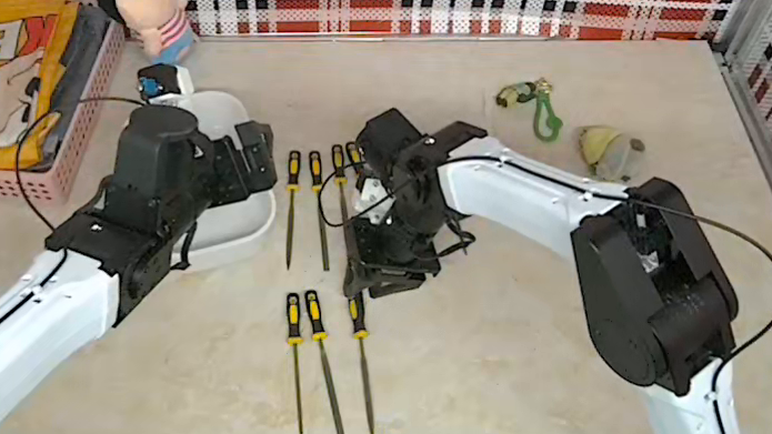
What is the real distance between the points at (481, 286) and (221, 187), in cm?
38.0
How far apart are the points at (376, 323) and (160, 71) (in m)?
0.406
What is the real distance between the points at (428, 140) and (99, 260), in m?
0.332
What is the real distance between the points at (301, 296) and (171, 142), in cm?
38.0
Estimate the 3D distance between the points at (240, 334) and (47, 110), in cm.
38.6
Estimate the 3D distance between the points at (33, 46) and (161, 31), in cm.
17.3
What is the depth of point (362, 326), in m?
0.934
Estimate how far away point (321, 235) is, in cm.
102.6
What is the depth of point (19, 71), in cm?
109.1
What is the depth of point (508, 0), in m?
1.254
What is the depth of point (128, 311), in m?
0.632
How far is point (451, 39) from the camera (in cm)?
127.8
